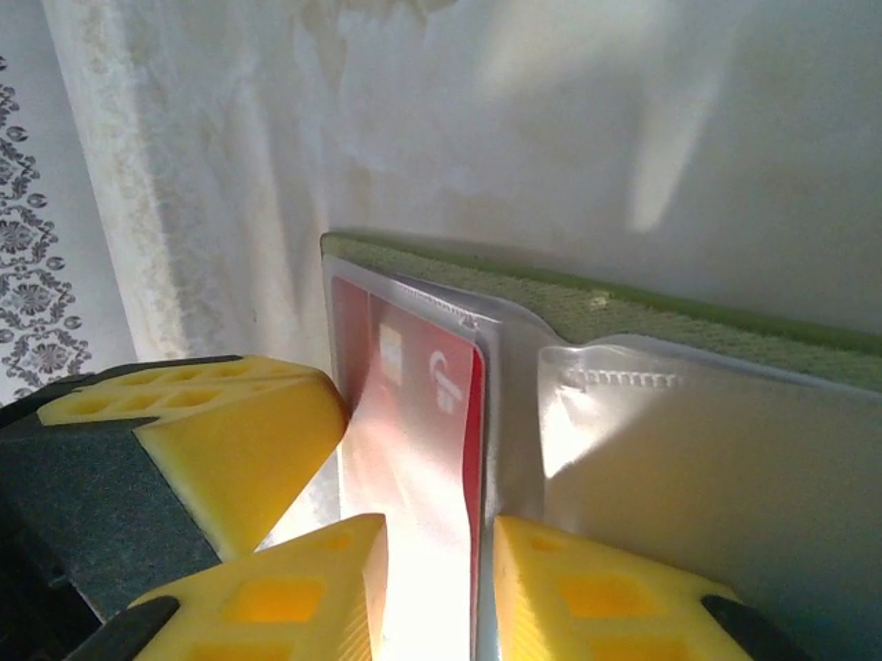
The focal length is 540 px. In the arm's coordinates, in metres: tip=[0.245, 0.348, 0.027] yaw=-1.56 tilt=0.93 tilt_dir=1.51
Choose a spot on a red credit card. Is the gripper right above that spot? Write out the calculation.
Red credit card: at (411, 378)
Spot straight below the gripper: (514, 502)
Offset right in the image: about -0.033 m
Offset up in the image: about 0.013 m
Image right, in the arm's axes = (cos(yaw), sin(yaw)) = (cos(-1.56), sin(-1.56)) = (0.011, -1.000)
Image up, in the arm's axes = (-sin(yaw), cos(yaw)) = (1.000, 0.011)
Move = offset right * image right + offset up * image up = -0.033 * (0.011, -1.000) + 0.013 * (1.000, 0.011) = (0.013, 0.033) m
New position = tip + move = (0.245, 0.348) + (0.013, 0.033) = (0.258, 0.381) m
Length of the move = sqrt(0.013^2 + 0.033^2) = 0.035 m
Lined up (within 0.02 m)? 0.035 >= 0.02, so no
